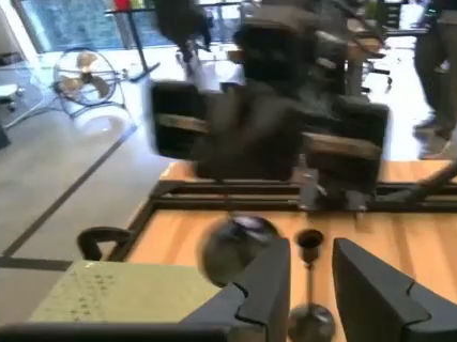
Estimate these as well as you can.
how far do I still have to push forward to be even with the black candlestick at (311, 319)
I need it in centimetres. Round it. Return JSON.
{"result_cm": 30}

